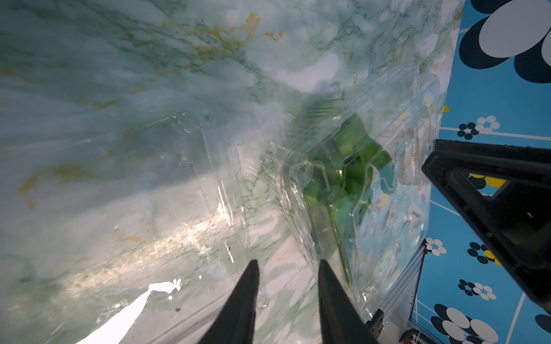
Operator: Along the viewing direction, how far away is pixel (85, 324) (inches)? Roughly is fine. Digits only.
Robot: 4
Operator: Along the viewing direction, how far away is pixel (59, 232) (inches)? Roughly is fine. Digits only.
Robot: 3
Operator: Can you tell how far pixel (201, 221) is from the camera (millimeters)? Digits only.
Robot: 128
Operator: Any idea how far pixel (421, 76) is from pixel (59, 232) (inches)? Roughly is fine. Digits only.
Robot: 15
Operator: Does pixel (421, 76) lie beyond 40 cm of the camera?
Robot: no
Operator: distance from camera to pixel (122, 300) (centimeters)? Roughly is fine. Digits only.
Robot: 11
